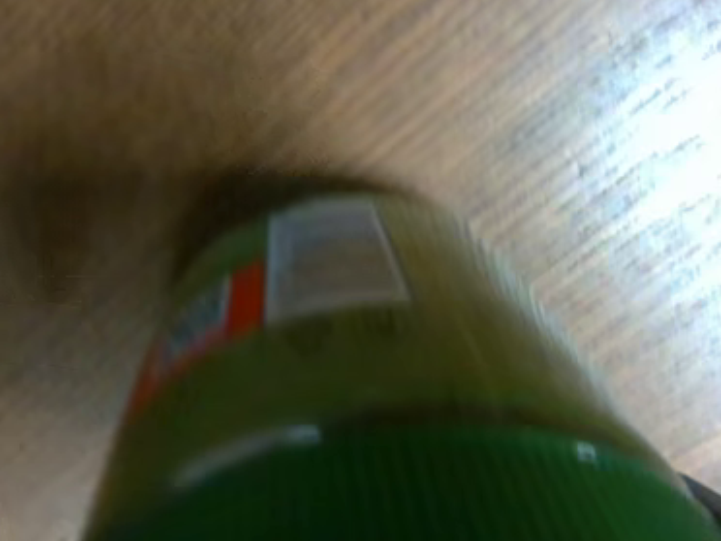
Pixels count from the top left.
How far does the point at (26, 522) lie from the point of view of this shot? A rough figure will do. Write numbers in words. twelve centimetres
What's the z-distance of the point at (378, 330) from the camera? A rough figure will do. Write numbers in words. six centimetres
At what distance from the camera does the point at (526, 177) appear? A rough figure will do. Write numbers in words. eleven centimetres
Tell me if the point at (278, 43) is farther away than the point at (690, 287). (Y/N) N
